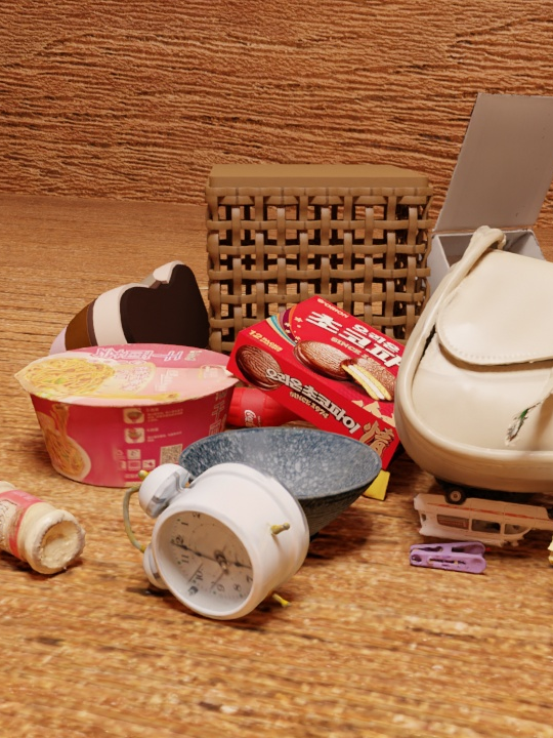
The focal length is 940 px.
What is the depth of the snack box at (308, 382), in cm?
77.7
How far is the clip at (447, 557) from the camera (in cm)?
61.6
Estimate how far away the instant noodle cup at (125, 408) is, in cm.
77.3
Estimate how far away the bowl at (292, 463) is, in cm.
64.1
